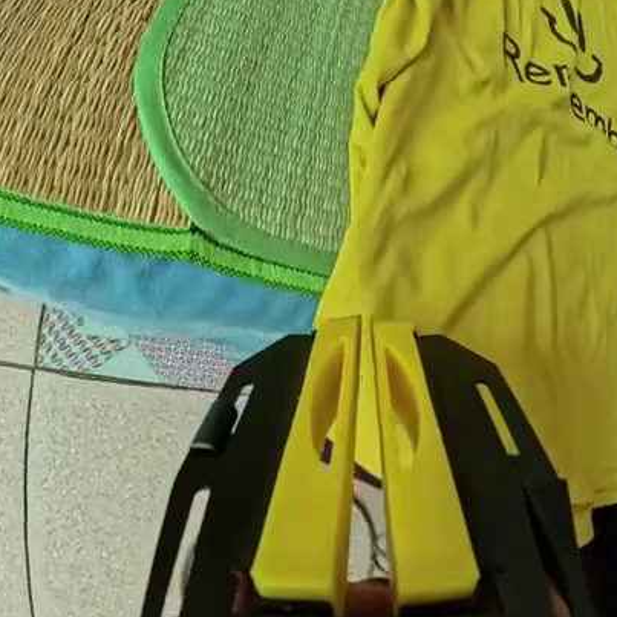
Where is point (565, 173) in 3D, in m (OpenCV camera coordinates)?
(0.250, -0.138, 0.367)

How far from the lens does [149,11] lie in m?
0.211

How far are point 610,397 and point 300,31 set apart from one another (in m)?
0.445

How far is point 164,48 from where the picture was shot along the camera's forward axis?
0.698 ft

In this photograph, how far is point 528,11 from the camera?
38.0 cm

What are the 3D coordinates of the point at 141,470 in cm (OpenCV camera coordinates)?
(-34.4, 31.9, 80.4)

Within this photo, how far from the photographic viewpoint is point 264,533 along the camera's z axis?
6.7 centimetres

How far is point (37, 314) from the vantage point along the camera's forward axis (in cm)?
72.8

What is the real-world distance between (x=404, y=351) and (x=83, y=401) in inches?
32.30

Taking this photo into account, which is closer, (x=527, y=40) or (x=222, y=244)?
(x=222, y=244)

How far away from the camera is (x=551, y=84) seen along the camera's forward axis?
37.1cm

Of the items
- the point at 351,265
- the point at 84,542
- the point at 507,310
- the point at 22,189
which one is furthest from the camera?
the point at 84,542

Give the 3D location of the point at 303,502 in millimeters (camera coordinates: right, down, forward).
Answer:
(-1, 34, 72)

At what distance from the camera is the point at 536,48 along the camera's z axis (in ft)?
1.235

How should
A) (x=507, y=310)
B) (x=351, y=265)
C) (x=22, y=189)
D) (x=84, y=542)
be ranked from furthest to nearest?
(x=84, y=542)
(x=507, y=310)
(x=351, y=265)
(x=22, y=189)

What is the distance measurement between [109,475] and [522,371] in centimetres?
78.9

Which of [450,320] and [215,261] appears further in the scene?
[450,320]

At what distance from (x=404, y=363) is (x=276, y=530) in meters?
0.052

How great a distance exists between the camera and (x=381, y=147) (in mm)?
253

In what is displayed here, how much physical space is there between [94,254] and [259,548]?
0.183 m

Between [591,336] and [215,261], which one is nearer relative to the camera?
[215,261]

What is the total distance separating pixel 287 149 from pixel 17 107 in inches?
5.92

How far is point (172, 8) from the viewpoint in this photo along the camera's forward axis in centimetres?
21.5
